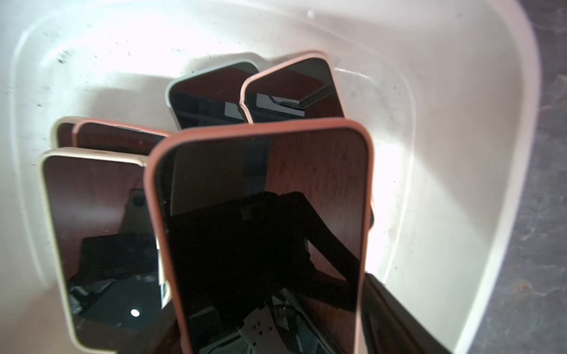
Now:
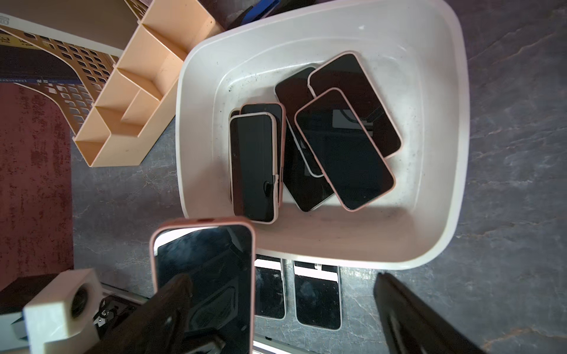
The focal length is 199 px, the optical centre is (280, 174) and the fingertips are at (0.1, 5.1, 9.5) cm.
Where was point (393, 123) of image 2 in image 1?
[371, 186]
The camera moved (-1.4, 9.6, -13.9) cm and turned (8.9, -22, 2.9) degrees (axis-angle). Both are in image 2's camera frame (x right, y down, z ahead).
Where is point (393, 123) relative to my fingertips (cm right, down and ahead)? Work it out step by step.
In image 1: (371, 186)
Lens distortion: small
Without the rotation = (371, 186) rotated by (-8.9, 22, -2.9) degrees = (496, 219)
Disparity in x = 496 − 393 = 103 px
Pixels from centre = 496 − 280 = 216 px
Depth = (focal length × move right − pixels from centre × move ahead) / disparity = (199 × (-1.4) − 216 × (-13.9)) / 103 = (-278.6 − (-3002.4)) / 103 = 2723.8 / 103 = 26.4 cm
Right of the camera ≈ 15.1 cm
Down from the camera ≈ -6.4 cm
From the fingertips = (right, down, depth) − fingertips = (15.1, -6.4, 26.4) − (0.1, 5.1, 9.5) = (15.0, -11.5, 16.9) cm
Between the fingers? no
